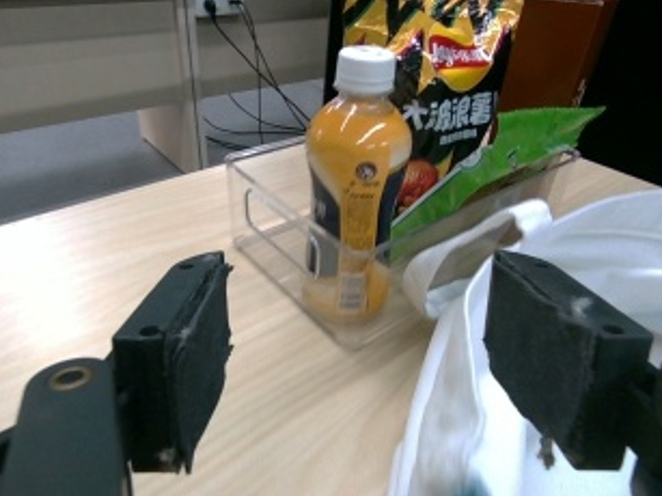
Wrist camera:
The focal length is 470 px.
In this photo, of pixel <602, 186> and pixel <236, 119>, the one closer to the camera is pixel <602, 186>.
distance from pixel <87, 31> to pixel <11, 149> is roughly 91 cm
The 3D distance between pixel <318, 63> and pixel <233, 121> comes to 58 cm.
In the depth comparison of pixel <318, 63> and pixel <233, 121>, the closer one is pixel <318, 63>.
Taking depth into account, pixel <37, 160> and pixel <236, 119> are 87 cm apart.
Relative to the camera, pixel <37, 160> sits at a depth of 188 cm.
